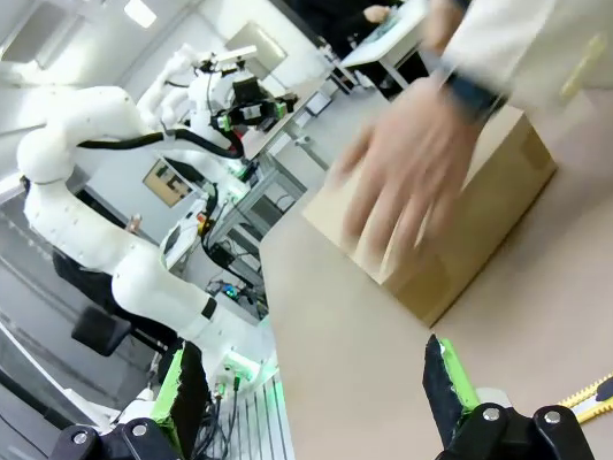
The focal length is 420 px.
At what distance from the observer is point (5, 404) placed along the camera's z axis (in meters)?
2.307

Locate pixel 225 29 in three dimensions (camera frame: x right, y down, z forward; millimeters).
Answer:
(-1175, -2930, 5593)

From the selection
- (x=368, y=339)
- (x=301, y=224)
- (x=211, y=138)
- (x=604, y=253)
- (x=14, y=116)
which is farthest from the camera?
(x=14, y=116)

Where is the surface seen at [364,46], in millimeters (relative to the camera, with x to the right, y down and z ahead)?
(276, -877, 1871)

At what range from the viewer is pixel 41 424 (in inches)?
97.96

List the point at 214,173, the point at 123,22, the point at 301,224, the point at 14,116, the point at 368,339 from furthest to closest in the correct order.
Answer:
the point at 123,22 > the point at 14,116 > the point at 214,173 > the point at 301,224 > the point at 368,339

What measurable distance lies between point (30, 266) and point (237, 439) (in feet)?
12.382

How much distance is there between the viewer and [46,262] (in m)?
3.809

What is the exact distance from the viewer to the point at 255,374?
90.2cm

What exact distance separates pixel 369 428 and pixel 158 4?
493.0cm

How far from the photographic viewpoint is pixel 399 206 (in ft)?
1.176

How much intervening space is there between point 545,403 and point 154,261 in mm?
746

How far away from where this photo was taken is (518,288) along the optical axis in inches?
14.76

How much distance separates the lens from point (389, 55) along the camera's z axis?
155.6 cm

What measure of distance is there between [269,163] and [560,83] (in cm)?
224.5

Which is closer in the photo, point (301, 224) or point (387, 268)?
point (387, 268)

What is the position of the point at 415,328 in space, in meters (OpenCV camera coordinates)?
(0.123, 0.111, 0.456)

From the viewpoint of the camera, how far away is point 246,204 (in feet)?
7.338

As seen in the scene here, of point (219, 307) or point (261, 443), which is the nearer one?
point (261, 443)

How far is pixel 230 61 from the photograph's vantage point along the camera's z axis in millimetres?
772

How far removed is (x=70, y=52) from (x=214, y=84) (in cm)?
322.2

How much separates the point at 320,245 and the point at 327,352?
28.1cm

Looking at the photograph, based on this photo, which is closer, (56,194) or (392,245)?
(392,245)
